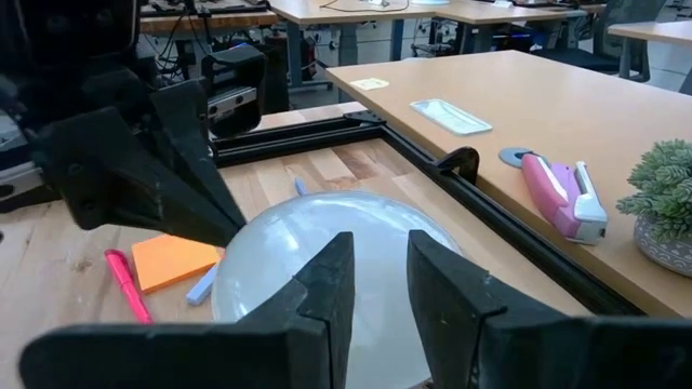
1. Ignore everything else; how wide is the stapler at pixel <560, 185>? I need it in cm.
7.3 centimetres.
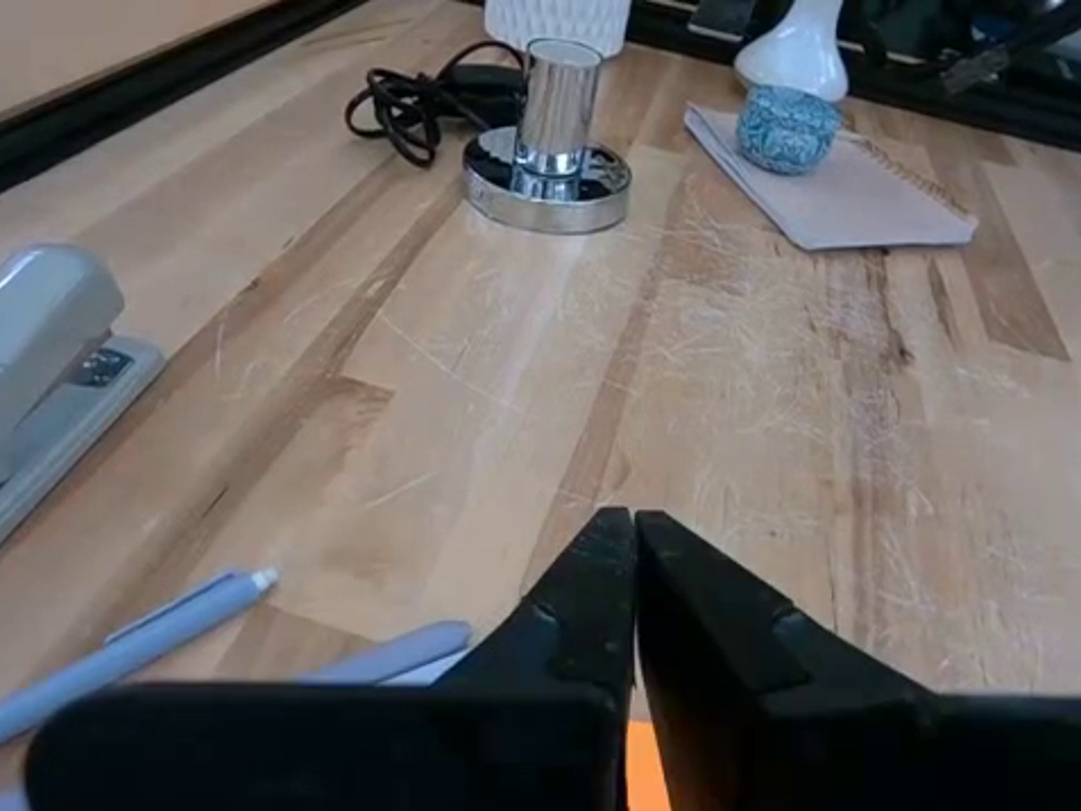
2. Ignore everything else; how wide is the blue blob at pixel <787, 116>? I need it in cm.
6.2 centimetres.
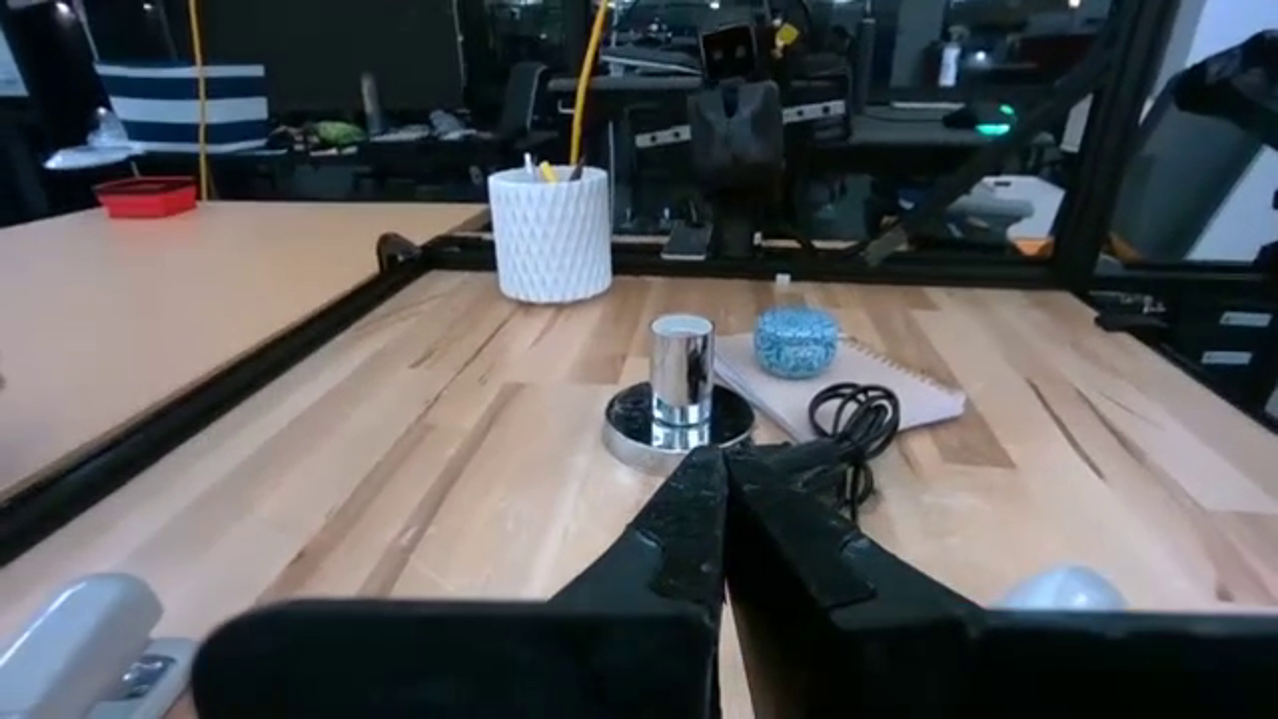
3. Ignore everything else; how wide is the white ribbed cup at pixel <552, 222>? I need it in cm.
11.6 centimetres.
